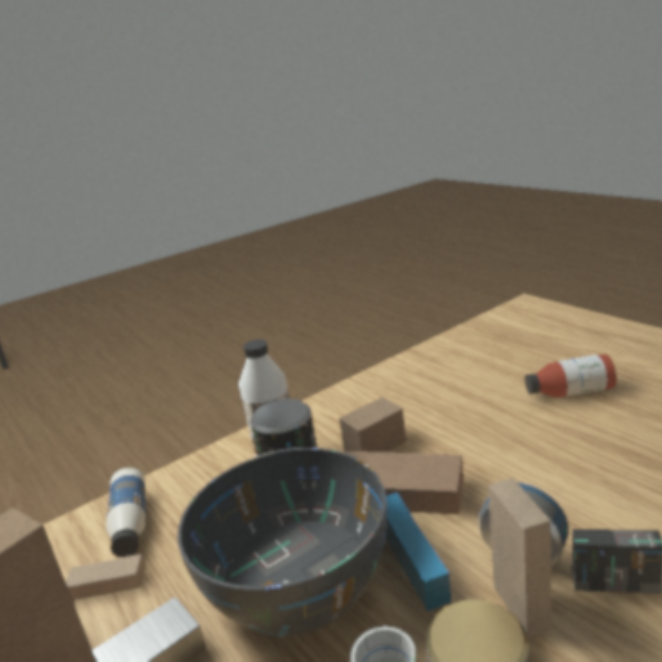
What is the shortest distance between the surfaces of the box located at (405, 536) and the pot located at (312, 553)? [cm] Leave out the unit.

1.0

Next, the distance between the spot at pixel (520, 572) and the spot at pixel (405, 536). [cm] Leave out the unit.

13.7

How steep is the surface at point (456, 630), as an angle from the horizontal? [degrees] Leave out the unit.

0

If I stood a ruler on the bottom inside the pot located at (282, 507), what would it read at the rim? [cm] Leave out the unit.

8.2

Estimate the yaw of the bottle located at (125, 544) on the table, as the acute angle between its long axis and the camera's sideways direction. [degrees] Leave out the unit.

75

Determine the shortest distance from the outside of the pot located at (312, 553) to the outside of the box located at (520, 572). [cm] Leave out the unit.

9.9

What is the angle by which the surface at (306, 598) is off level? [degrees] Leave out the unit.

82

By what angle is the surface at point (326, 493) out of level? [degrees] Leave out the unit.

69

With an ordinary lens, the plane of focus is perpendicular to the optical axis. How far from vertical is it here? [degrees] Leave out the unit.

23

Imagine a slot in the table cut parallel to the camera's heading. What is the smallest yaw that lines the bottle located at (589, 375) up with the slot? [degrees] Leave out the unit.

89

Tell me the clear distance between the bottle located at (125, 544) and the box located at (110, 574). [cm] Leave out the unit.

1.3

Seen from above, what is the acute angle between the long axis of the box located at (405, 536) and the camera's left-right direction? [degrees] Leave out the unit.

74

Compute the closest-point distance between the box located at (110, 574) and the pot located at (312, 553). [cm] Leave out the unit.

7.7

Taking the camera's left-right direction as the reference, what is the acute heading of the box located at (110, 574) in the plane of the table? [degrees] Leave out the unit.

5

